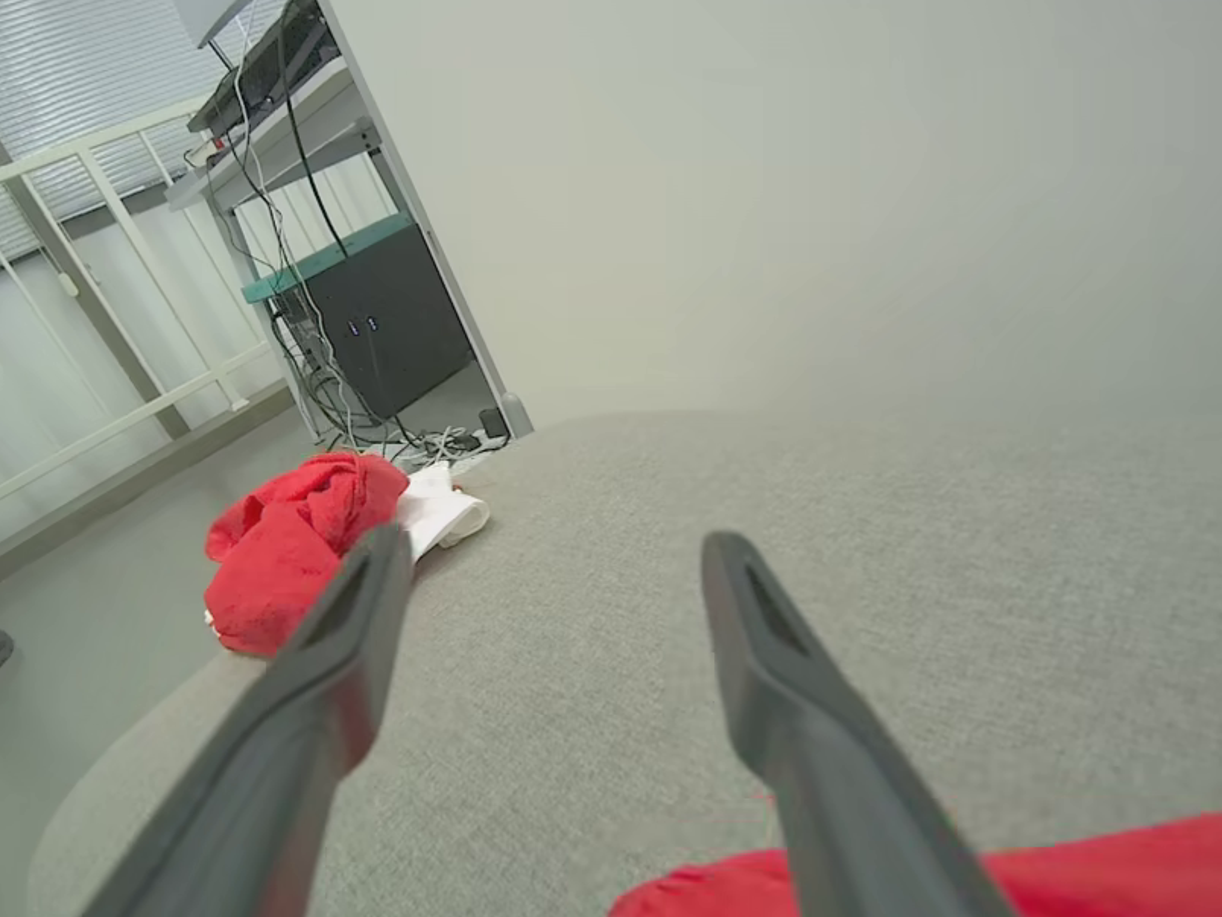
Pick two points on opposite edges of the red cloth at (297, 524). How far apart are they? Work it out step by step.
True span ~ 12.3 cm
Opposite edges: (213, 624), (357, 455)
Span in the image = sqrt((357 - 213)**2 + (624 - 455)**2) = 222 px
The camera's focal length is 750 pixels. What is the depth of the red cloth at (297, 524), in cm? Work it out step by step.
Distance = focal length * true span / span in the image = 750 * 12.3 / 222 = 41.6 cm
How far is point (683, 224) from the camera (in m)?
0.767
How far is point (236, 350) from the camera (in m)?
2.839
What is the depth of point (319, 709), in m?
0.075
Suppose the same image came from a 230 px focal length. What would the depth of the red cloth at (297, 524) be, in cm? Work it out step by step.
Distance = focal length * true span / span in the image = 230 * 12.3 / 222 = 12.7 cm
